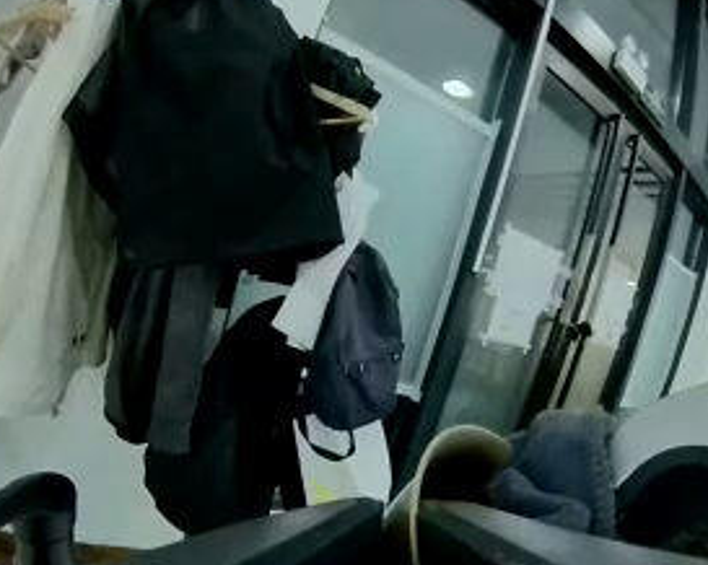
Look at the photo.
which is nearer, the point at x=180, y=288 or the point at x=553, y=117 Between the point at x=180, y=288 and the point at x=553, y=117, the lens is nearest to the point at x=180, y=288.
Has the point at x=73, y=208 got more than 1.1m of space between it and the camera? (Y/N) N
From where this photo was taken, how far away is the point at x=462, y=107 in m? The z-distance from the camera to the point at x=462, y=107 is 1.62m.
